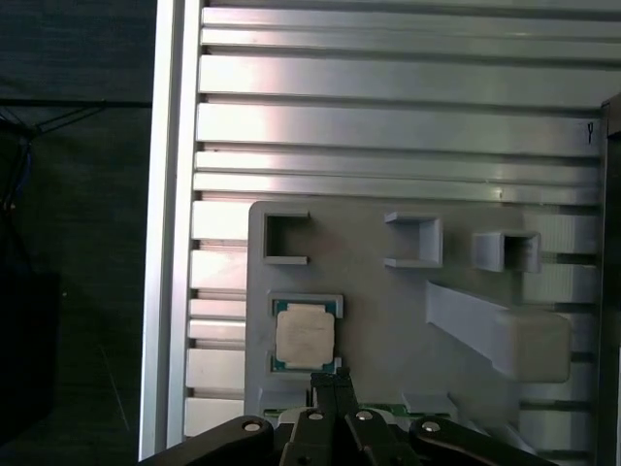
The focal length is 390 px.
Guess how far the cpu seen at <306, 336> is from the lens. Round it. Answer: 29 centimeters
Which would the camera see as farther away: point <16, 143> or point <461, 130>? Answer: point <16, 143>
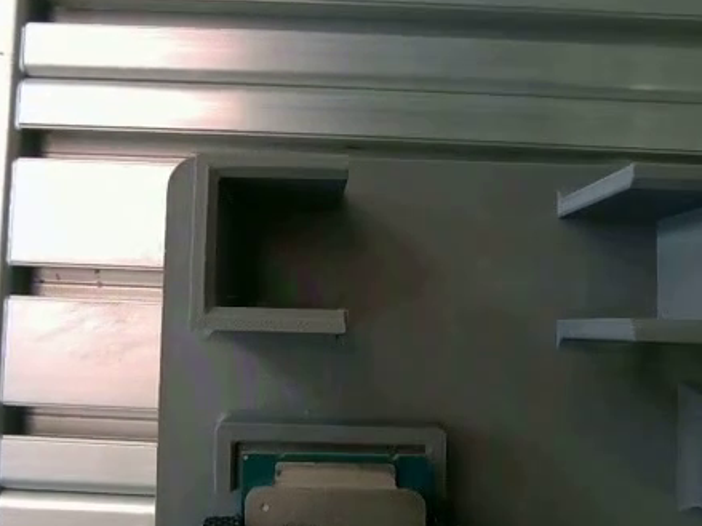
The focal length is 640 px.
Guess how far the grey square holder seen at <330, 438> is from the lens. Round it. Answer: 16 centimeters
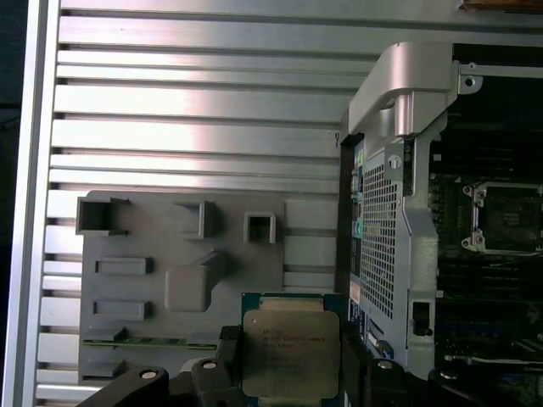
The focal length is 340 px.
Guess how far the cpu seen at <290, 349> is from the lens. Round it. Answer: 15 centimeters
